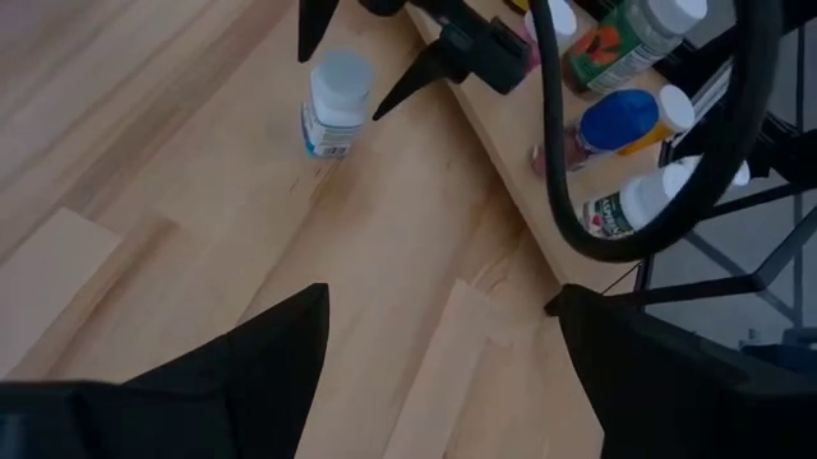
<question>Tell me where the small white bottle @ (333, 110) is, measured from the fingertips: x, y, z in cm, camera axes x forward, y left, z up.</question>
<answer>(18.0, 6.4, 10.6)</answer>
